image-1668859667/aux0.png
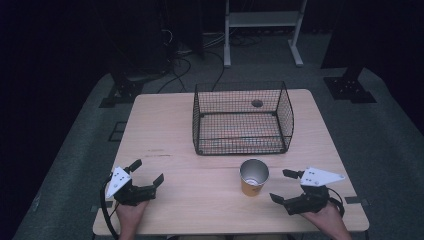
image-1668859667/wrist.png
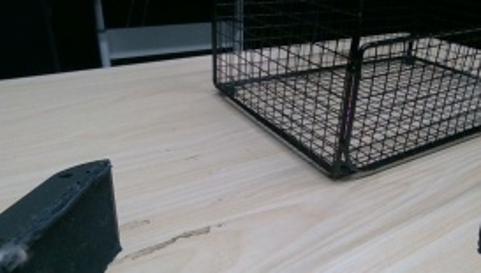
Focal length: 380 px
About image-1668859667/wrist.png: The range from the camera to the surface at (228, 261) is 20.9 cm.
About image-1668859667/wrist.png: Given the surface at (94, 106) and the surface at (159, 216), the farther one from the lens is the surface at (94, 106).
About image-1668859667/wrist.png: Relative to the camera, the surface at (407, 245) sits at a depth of 21.8 cm.
